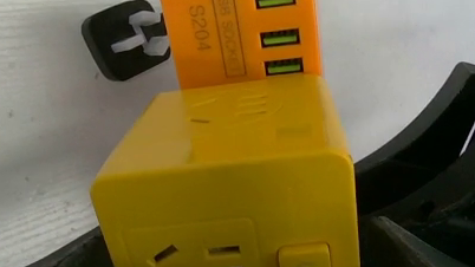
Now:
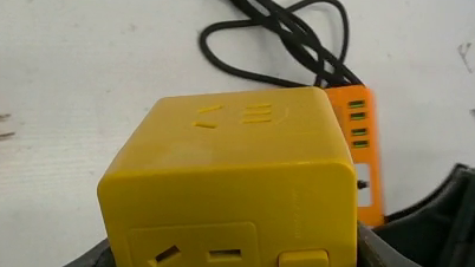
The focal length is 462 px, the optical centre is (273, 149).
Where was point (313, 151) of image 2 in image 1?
moved
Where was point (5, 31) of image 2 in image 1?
out of view
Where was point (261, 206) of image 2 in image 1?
moved
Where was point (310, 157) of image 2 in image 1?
moved
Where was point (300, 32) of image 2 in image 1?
out of view
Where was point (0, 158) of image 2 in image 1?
out of view
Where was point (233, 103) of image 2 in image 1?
moved
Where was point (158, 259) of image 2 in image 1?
on the gripper
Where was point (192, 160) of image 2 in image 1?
moved
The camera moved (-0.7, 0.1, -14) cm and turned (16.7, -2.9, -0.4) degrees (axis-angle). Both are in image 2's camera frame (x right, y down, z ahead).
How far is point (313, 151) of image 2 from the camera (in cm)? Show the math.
In image 1: it moved, so can't triangulate
Depth ≈ 10.2 cm
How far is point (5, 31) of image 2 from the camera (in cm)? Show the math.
In image 1: out of view, so can't triangulate
Depth ≈ 31.4 cm
